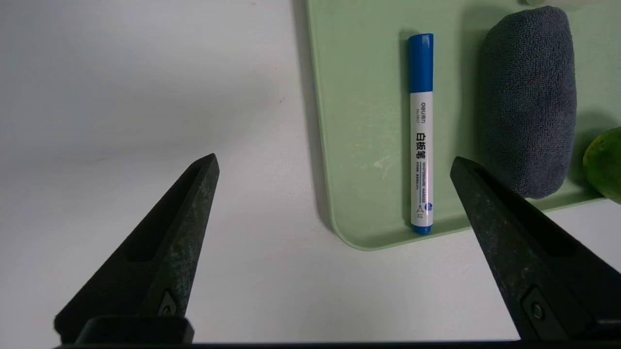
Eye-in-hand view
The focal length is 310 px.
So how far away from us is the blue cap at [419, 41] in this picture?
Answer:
20.7 centimetres
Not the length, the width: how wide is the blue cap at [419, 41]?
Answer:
1.6 centimetres
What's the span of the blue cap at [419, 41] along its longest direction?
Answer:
3.7 centimetres
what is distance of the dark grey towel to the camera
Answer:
20.3 centimetres
